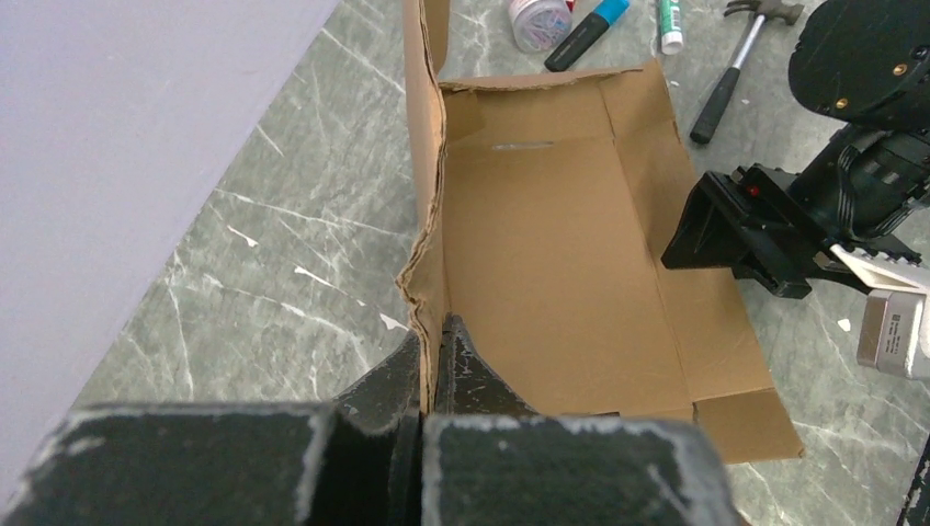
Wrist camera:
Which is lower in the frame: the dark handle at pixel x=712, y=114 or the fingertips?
the fingertips
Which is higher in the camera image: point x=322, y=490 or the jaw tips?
the jaw tips
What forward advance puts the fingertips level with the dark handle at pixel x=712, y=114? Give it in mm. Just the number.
310
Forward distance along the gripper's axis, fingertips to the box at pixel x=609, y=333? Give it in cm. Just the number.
12.3
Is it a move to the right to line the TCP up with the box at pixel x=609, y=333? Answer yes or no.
yes
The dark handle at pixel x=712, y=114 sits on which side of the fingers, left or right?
right
